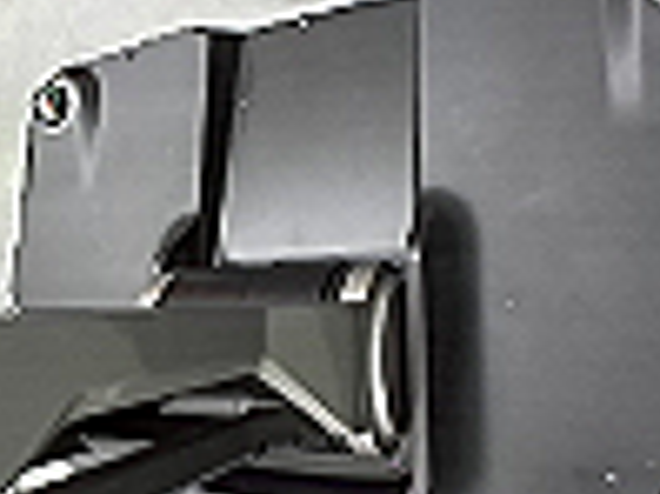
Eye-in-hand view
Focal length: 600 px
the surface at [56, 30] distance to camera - 98.8 centimetres.
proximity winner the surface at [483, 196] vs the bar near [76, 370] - The bar near [76, 370].
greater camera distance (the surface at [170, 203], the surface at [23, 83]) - The surface at [23, 83].
